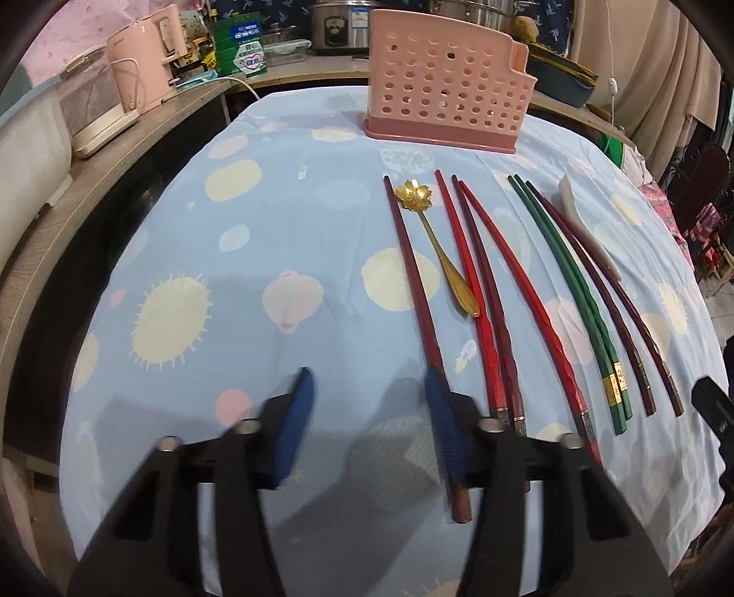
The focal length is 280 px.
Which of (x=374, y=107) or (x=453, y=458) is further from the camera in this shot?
(x=374, y=107)

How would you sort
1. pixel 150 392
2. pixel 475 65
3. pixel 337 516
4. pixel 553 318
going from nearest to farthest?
pixel 337 516
pixel 150 392
pixel 553 318
pixel 475 65

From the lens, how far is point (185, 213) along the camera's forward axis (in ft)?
0.64

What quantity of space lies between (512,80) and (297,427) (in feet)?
1.12

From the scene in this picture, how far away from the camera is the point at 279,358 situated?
0.436 ft

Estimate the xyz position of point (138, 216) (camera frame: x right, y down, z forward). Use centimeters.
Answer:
(-42.9, -15.3, 38.2)

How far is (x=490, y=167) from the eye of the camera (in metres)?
0.24

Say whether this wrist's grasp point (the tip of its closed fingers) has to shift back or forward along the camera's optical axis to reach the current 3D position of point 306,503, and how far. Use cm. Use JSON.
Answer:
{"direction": "back", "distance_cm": 3.4}

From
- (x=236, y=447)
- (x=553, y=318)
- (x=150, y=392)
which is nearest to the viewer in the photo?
(x=236, y=447)

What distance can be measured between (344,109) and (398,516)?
1.354ft

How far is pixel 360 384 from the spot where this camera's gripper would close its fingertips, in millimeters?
7

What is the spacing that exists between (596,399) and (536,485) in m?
0.07

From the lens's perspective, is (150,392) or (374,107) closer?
(150,392)

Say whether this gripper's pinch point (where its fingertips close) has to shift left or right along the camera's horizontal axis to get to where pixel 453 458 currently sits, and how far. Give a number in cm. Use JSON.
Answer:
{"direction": "right", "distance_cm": 2.7}

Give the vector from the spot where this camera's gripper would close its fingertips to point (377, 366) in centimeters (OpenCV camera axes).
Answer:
(0.5, -0.2, 0.3)

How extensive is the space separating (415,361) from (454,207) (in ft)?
0.42

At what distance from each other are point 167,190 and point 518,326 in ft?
1.08

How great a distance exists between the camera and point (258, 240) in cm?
17.6

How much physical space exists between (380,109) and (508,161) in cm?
15.0

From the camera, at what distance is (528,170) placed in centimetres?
25.0

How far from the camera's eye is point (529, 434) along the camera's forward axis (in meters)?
0.11

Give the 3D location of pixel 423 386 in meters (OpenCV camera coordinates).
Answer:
(0.026, 0.042, 0.127)

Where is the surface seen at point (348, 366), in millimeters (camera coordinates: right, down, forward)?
(-9, 33, 132)

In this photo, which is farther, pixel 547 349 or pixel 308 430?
pixel 547 349

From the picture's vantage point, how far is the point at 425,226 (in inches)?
7.38

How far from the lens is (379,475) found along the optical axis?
0.343 feet

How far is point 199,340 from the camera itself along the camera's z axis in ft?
0.45
